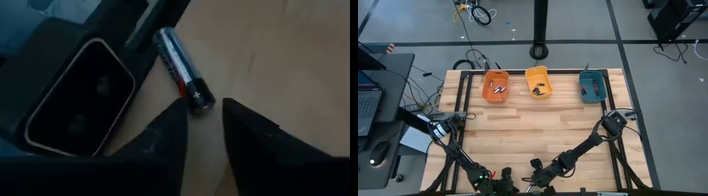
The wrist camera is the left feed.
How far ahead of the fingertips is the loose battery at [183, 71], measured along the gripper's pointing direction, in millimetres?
17 millimetres
